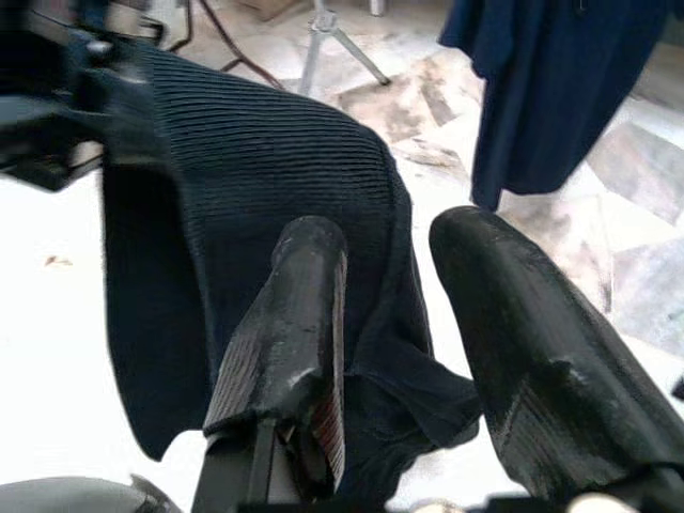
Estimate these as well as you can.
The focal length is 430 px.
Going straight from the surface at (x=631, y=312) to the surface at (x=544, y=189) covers 314 millimetres.
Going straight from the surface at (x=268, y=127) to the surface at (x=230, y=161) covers 14 millimetres.
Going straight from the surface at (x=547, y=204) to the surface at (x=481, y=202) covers 166 millimetres.
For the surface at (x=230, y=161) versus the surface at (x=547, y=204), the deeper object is the surface at (x=547, y=204).
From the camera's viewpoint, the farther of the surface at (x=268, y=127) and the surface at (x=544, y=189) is the surface at (x=544, y=189).
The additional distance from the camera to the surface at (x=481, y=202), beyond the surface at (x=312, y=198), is 884 millimetres.
